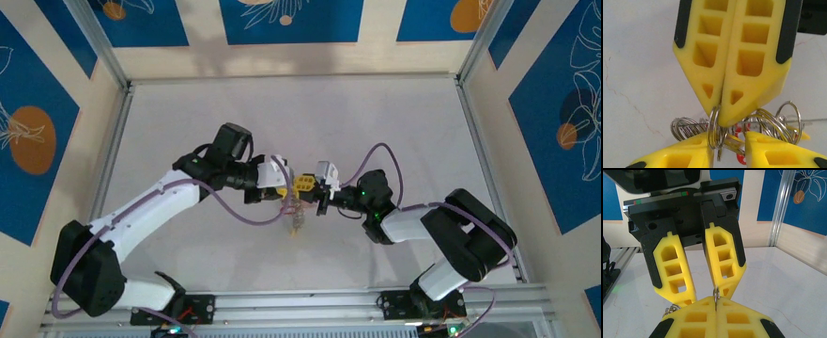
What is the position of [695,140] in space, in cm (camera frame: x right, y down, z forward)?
(-0.9, 2.5, 8.4)

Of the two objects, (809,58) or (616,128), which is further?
(616,128)

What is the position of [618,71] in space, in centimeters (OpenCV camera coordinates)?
(-18.2, -2.5, 35.7)

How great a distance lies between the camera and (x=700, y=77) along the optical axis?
79 millimetres

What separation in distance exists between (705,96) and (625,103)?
0.295 metres

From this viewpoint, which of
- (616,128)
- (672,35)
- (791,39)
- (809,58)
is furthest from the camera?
(672,35)

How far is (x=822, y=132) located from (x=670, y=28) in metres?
0.308

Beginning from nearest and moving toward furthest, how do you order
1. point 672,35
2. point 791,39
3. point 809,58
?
point 791,39, point 809,58, point 672,35

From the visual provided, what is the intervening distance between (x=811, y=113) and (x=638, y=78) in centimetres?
28.9

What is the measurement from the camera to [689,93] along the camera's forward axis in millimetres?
301

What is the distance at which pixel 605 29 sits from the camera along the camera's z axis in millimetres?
407

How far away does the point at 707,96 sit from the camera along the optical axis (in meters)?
0.078

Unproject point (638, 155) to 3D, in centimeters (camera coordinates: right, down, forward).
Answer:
(-11.7, 10.8, 29.3)

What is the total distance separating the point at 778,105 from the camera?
255 mm

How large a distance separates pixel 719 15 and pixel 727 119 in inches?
1.71

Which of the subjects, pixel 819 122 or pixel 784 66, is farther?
pixel 819 122

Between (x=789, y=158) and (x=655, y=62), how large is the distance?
0.311 metres

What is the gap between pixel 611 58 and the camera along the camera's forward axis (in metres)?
0.374

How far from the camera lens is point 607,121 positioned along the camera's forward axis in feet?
1.079

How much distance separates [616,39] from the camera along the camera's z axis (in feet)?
1.273

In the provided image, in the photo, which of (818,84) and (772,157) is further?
(818,84)

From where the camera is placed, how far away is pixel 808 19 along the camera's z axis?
0.108 m

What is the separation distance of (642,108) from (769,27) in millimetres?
291
